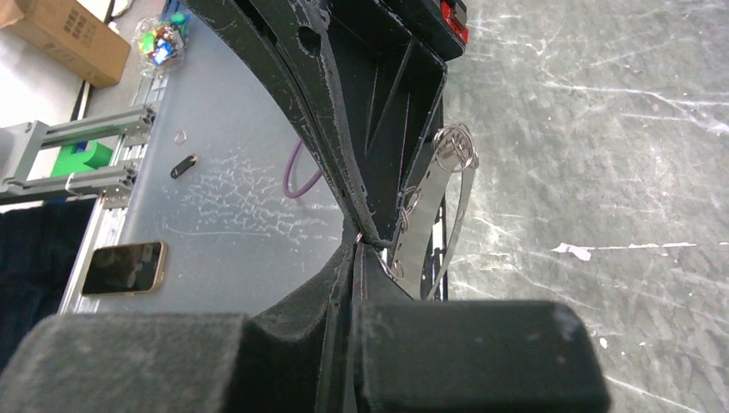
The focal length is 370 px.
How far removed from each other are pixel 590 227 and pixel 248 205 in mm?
407

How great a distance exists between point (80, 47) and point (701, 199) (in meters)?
2.74

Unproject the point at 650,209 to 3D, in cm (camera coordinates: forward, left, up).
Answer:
(34.5, -26.1, -0.4)

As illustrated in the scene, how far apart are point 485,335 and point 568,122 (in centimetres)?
43.4

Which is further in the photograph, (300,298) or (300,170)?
(300,170)

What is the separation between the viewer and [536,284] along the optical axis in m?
0.35

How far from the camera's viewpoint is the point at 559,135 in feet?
1.31

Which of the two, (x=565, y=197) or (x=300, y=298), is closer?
(x=300, y=298)

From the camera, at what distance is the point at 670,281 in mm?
320

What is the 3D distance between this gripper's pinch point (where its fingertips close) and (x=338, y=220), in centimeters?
30.3

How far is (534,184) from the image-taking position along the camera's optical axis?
1.281ft

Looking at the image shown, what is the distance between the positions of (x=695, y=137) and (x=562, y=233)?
0.15 metres

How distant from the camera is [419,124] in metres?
0.15

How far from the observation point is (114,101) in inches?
84.73

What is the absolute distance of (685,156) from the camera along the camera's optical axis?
35.1cm

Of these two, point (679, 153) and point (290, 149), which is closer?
point (679, 153)

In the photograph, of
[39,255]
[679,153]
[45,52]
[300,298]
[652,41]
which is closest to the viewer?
[300,298]

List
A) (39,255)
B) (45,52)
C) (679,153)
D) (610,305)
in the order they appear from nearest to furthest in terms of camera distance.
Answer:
1. (610,305)
2. (679,153)
3. (39,255)
4. (45,52)

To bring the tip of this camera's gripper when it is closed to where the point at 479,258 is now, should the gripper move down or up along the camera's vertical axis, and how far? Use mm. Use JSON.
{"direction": "down", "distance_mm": 36}

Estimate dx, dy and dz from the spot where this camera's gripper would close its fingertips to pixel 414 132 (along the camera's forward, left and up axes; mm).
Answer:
(6, -24, 48)

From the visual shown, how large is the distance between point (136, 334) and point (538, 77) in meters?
0.48

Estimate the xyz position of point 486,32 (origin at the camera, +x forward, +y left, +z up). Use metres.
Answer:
(0.484, -0.150, 0.225)

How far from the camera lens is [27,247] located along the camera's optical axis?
30.79 inches

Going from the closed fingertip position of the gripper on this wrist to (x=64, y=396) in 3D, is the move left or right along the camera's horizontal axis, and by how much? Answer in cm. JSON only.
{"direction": "left", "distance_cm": 1.9}

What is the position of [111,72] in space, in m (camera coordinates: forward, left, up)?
(2.206, 1.554, 0.788)

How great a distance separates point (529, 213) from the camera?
1.250ft

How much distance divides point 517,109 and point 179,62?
604 mm
